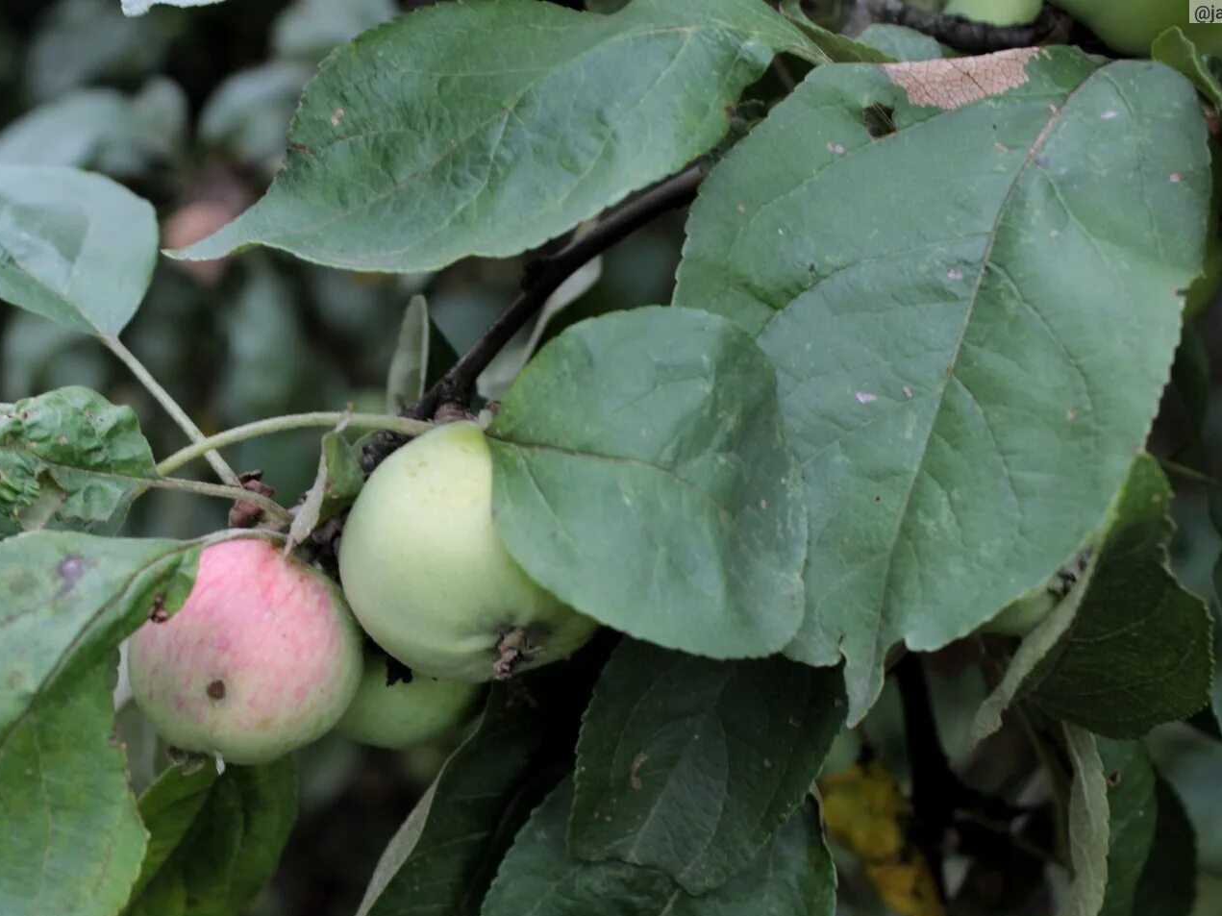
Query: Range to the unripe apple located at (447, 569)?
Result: 0.342 metres.
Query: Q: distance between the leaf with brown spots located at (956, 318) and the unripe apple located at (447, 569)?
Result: 0.088 metres.
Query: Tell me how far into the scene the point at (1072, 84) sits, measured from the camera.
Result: 0.362 metres.
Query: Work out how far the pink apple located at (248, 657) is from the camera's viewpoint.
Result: 0.356 metres.
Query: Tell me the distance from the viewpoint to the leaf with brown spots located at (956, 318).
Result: 0.339 metres.
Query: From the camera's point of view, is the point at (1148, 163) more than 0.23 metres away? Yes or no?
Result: Yes.
